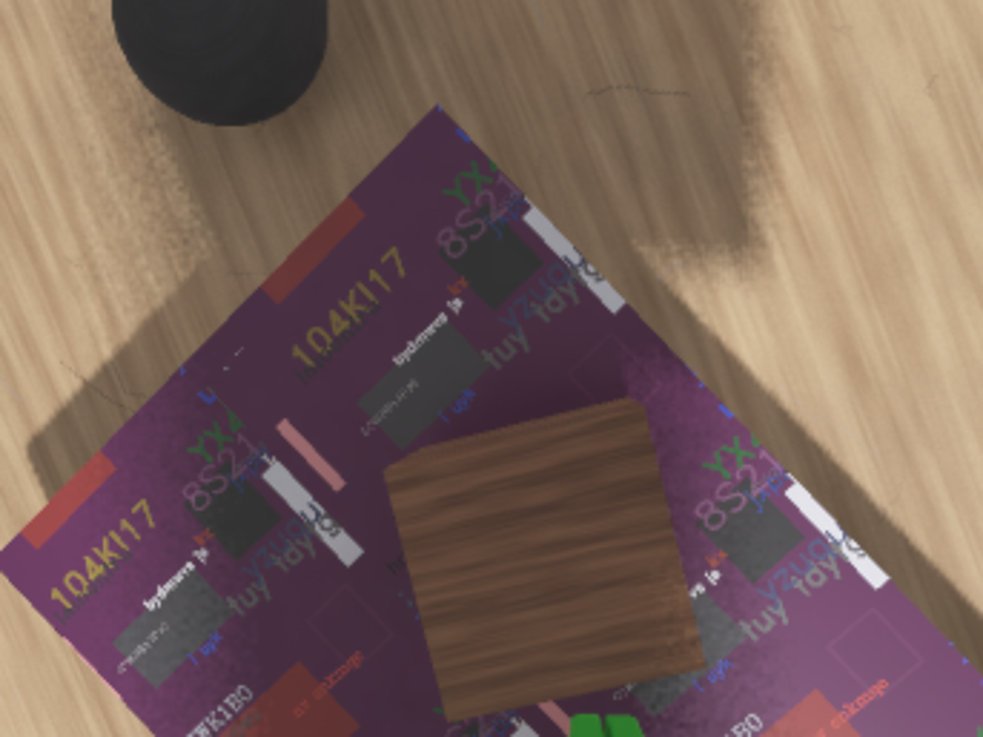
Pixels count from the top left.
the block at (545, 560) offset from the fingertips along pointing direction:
3 centimeters
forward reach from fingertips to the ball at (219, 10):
10 centimeters
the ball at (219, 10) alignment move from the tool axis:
left 6 centimeters, up 8 centimeters
